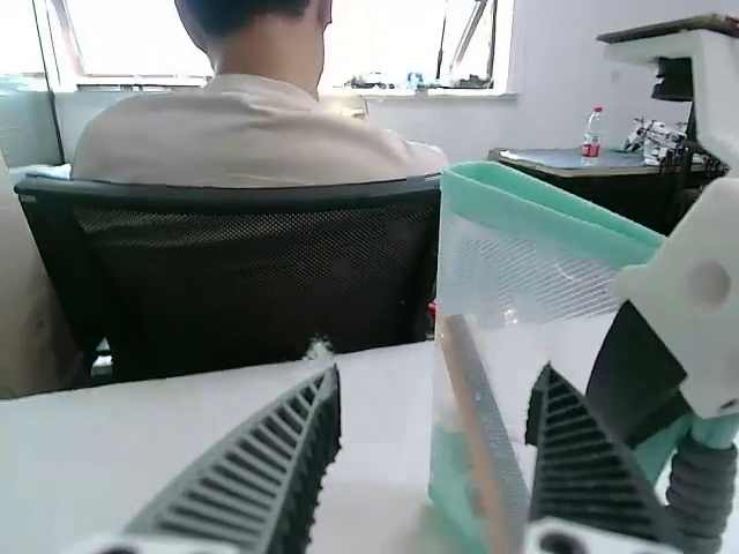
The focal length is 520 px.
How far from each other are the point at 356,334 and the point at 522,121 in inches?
99.65

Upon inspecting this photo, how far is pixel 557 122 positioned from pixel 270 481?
3084mm

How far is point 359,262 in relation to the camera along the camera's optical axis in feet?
1.874

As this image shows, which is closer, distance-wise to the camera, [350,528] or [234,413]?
[350,528]

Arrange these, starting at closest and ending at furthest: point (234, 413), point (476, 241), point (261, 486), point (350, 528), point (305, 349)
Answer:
point (261, 486) < point (476, 241) < point (350, 528) < point (234, 413) < point (305, 349)

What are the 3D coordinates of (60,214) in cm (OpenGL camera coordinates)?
(-31.9, 6.8, -54.2)

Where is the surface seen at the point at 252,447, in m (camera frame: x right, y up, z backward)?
(-0.021, -0.030, -0.095)

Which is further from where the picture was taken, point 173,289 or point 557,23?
point 557,23

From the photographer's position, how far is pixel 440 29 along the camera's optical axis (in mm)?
2612

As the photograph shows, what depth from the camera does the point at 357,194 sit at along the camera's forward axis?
526 mm

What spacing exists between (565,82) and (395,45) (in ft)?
3.067

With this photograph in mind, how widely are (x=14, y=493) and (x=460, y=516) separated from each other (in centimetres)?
32.1

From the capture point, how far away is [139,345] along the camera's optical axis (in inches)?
25.72

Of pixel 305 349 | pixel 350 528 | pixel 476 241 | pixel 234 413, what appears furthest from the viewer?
pixel 305 349

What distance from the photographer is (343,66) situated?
2.618 m

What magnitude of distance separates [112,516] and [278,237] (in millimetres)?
283

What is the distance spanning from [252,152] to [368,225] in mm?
150

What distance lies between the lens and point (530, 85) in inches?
109.38

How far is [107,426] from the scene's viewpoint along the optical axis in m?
0.455

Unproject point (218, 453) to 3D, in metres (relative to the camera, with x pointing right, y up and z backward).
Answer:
(-0.027, -0.031, -0.093)

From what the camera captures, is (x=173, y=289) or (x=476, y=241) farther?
(x=173, y=289)

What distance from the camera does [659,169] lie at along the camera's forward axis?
7.064ft

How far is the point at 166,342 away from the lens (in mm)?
629
